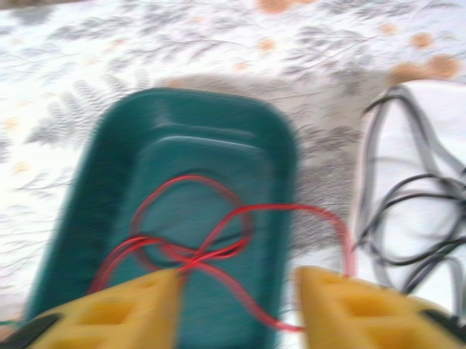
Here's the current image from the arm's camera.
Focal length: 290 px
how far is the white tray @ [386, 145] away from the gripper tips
approximately 24cm
